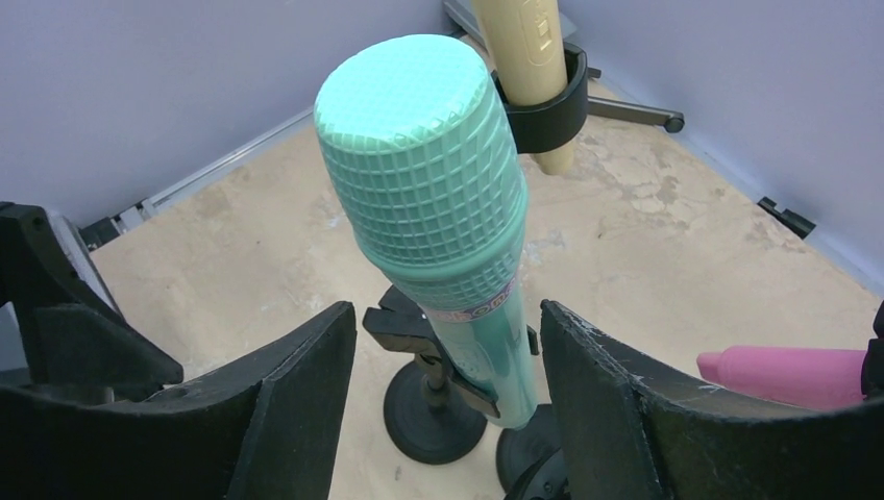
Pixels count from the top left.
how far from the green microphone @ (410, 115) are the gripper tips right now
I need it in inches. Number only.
3.3
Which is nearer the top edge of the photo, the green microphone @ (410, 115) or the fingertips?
the green microphone @ (410, 115)
